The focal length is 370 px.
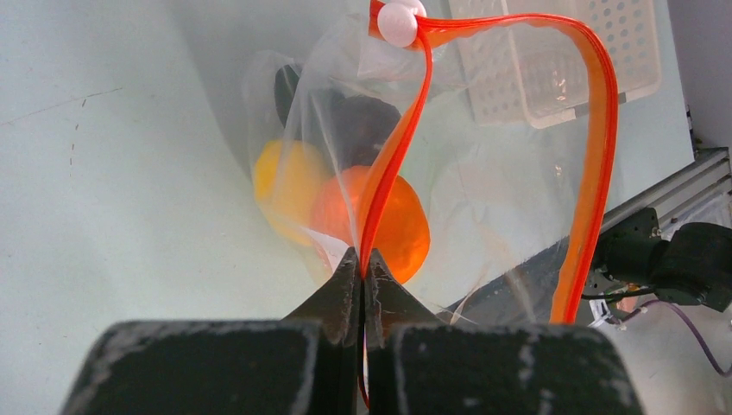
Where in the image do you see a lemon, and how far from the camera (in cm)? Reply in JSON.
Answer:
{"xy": [280, 181], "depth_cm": 28.3}

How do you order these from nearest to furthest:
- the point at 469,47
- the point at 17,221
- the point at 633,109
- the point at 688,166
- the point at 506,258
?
the point at 17,221 < the point at 469,47 < the point at 506,258 < the point at 633,109 < the point at 688,166

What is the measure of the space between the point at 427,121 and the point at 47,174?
33.2 centimetres

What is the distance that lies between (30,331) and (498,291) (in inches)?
17.52

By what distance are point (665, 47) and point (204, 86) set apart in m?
0.635

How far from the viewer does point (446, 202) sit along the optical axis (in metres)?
0.412

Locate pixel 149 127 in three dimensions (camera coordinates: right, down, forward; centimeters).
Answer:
(-17.6, -6.5, 29.7)

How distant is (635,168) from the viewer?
533 millimetres

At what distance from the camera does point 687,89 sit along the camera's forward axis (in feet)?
2.011

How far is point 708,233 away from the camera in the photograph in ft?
1.324

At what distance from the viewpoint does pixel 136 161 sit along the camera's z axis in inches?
11.61

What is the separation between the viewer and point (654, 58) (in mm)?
408

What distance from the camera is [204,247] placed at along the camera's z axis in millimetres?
318

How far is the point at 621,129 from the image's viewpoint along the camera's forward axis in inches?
20.32

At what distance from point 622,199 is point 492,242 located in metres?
0.238

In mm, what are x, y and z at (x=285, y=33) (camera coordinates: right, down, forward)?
(-75, -157, 334)

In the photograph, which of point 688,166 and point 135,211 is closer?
point 135,211

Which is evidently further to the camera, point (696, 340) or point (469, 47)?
point (696, 340)
